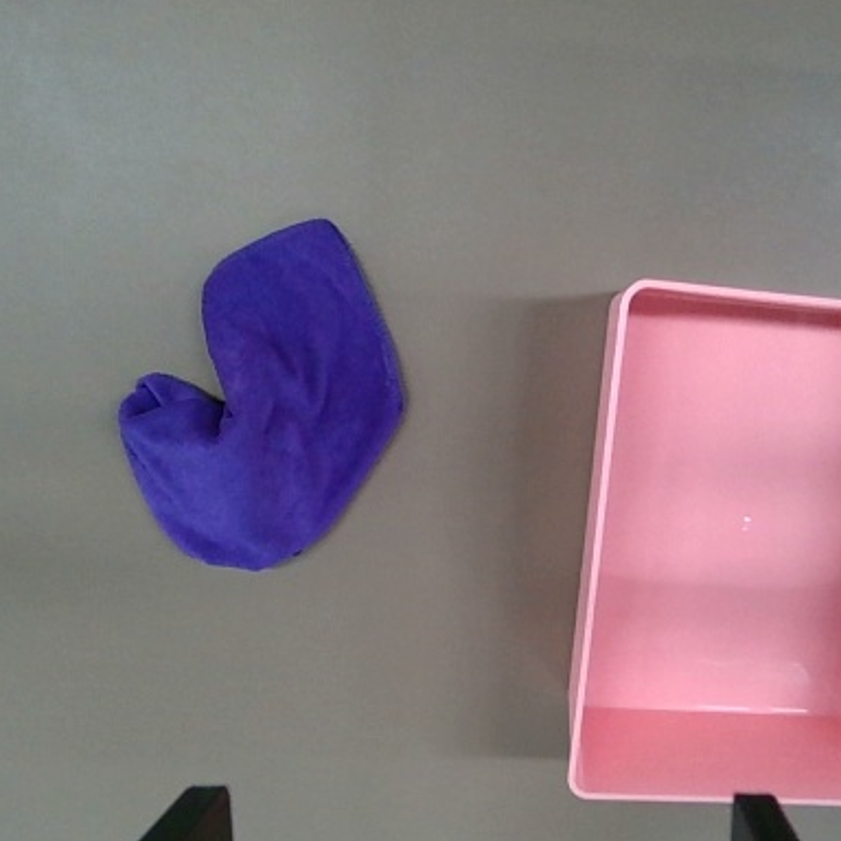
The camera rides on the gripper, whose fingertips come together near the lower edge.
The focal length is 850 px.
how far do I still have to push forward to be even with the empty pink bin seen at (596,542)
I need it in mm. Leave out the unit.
333
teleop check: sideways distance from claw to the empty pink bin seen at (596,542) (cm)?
4.3 to the right
